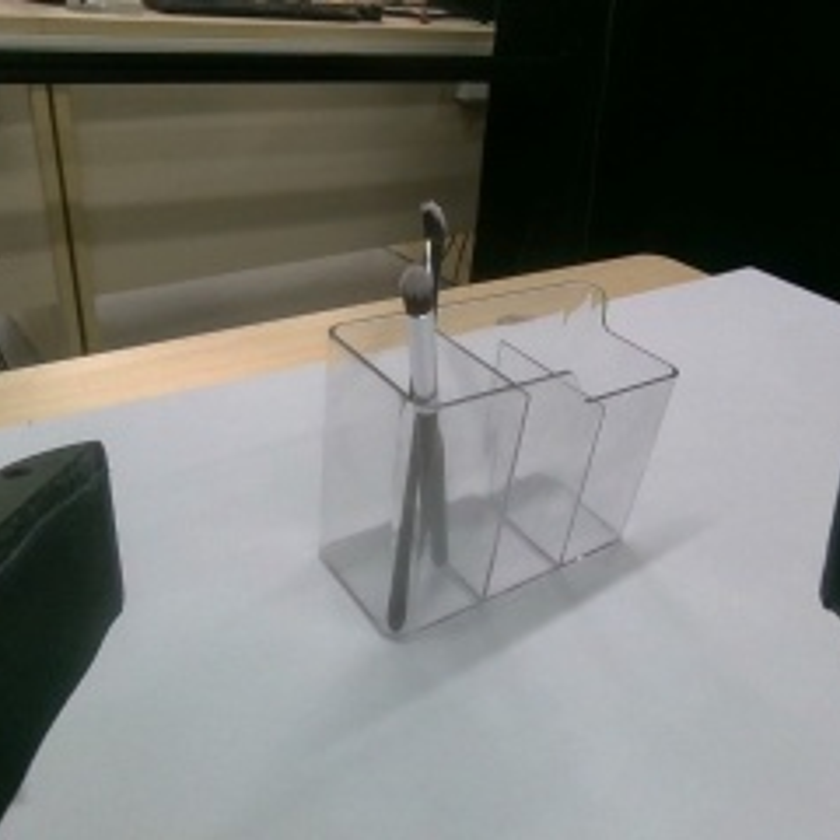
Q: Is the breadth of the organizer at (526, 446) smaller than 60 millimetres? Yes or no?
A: no
